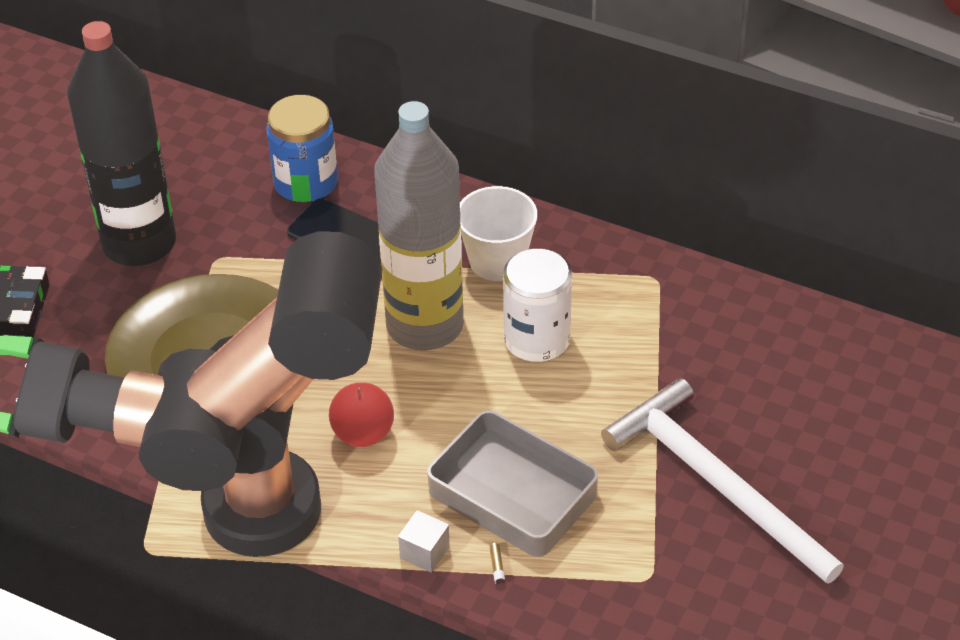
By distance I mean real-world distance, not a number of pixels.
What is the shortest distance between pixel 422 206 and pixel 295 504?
33.0 cm

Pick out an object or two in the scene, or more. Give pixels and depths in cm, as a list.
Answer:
- hammer (717, 473): 198.4 cm
- jar (302, 148): 223.7 cm

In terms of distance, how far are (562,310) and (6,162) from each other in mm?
752

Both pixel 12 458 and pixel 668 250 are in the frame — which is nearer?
pixel 668 250

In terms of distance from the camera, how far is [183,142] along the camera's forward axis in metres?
2.384

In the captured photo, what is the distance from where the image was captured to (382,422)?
201.1 cm

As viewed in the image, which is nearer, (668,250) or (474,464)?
(474,464)

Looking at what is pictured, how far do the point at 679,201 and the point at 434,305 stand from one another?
45.7 centimetres

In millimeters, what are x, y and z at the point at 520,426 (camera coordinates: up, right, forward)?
(-112, 42, 2020)

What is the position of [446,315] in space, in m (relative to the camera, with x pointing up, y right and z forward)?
(0.005, -0.037, 2.110)

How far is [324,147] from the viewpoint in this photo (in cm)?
225.3

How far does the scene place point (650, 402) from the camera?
204.7cm

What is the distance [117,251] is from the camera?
2225mm

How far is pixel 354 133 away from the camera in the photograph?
2605mm

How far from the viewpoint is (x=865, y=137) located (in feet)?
7.226

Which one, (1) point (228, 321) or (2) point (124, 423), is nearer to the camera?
(2) point (124, 423)

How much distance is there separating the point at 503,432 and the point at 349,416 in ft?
0.547

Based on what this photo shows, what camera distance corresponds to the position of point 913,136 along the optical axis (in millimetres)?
2170
